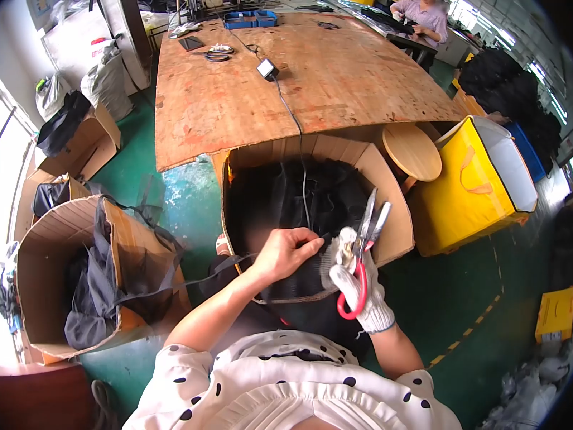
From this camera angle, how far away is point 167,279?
423mm

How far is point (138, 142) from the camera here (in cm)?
138.1

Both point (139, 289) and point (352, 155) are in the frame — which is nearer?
point (139, 289)

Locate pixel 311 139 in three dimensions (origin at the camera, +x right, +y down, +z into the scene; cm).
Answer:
(9.0, -26.0, 72.5)

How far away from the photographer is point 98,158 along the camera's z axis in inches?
47.51

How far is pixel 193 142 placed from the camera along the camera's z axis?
1.524 ft

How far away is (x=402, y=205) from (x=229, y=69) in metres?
0.709

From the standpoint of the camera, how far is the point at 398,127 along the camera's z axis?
75.8 cm

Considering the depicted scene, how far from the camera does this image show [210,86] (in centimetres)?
54.7

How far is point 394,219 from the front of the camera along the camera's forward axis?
68.7cm

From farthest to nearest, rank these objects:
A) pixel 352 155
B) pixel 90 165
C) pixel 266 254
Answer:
pixel 90 165, pixel 352 155, pixel 266 254

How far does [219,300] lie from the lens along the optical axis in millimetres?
305

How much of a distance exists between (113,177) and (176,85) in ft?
3.367

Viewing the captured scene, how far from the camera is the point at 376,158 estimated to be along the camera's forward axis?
711 mm

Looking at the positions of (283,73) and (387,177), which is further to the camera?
(387,177)

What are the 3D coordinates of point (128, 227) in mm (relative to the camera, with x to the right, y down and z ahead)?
(-507, 38, 577)

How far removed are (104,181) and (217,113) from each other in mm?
1216

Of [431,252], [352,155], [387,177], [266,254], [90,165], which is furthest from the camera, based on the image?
[90,165]

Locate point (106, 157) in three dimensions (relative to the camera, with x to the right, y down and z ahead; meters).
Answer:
(-1.335, -0.441, 1.199)

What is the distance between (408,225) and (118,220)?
88.7 cm

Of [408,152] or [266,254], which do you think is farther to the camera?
[408,152]

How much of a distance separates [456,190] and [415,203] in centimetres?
26.9

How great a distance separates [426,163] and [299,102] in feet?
1.797
